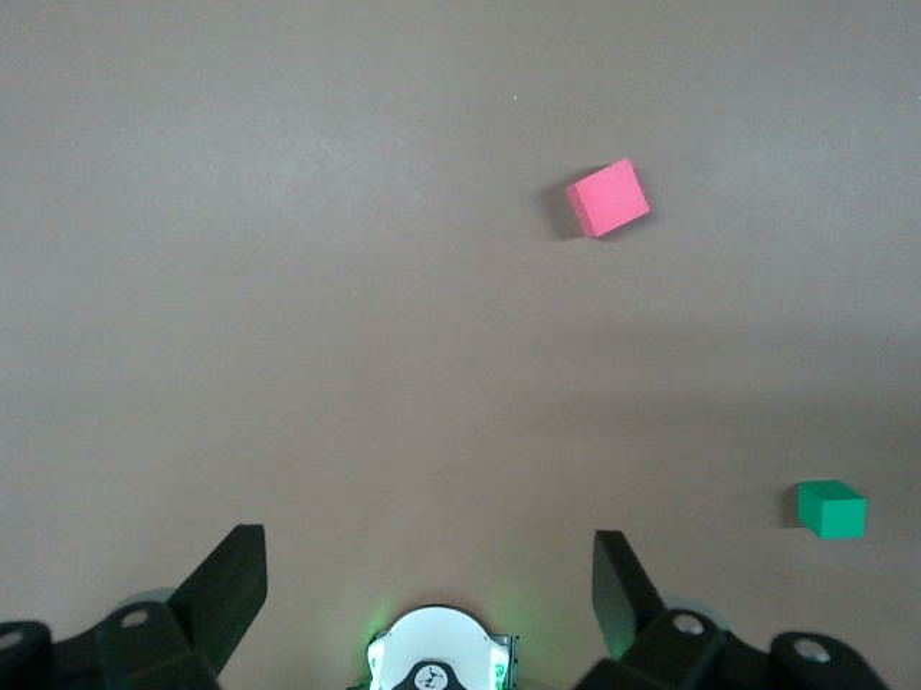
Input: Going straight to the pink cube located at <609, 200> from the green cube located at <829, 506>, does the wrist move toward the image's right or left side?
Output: left
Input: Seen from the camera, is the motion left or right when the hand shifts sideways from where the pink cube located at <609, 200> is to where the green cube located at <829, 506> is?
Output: right
